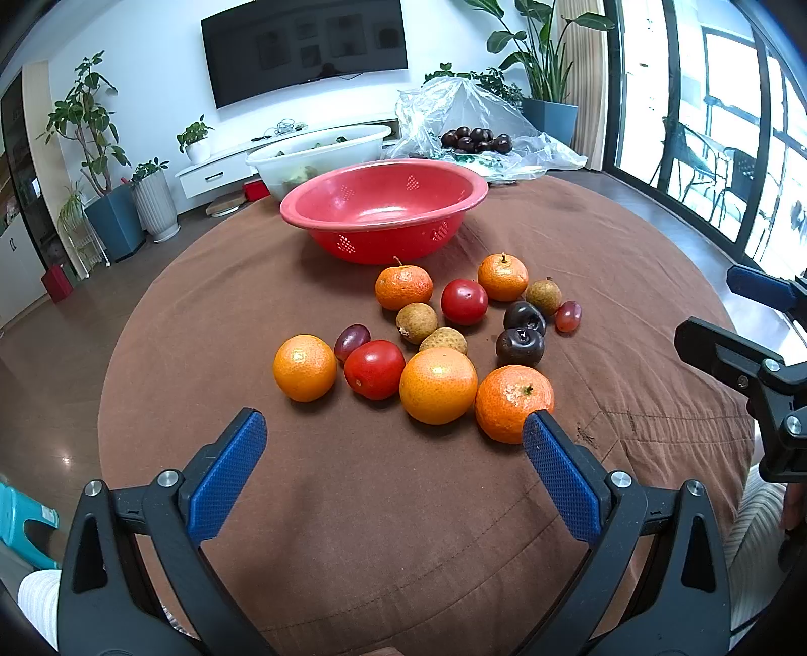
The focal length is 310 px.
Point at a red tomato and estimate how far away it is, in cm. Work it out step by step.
Location: (373, 367)
Opposite edges: (365, 396), (381, 340)
Apparent span = sqrt((381 - 365)^2 + (396 - 340)^2) = 58 px
Real span ≈ 3.2 cm
Distance = focal length * real span / apparent span = 310 * 3.2 / 58 = 17.1 cm
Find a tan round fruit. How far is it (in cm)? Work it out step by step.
Location: (416, 322)
Opposite edges: (401, 334), (432, 308)
Apparent span = sqrt((432 - 401)^2 + (334 - 308)^2) = 40 px
Real span ≈ 2.5 cm
Distance = focal length * real span / apparent span = 310 * 2.5 / 40 = 19.4 cm
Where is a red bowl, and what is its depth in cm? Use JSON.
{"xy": [368, 222], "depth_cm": 21.1}
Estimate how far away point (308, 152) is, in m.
0.338
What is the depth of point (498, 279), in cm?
20.9
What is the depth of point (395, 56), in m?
1.546
